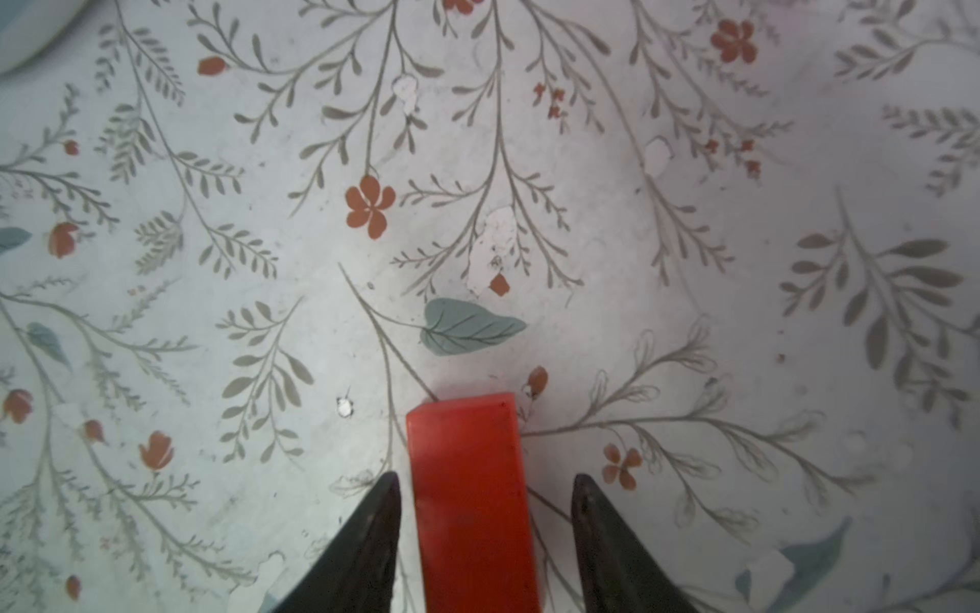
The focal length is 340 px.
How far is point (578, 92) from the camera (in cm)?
11.1
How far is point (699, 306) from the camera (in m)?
0.10
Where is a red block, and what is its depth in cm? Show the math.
Pixel: (464, 439)
Opposite edges: (416, 515), (527, 502)
Apparent size = √((527 − 416)² + (515 − 502)²) = 112 px
True size ≈ 2.9 cm
Distance = focal length × true size ÷ apparent size = 340 × 2.9 ÷ 112 = 8.8 cm
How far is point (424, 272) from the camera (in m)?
0.11
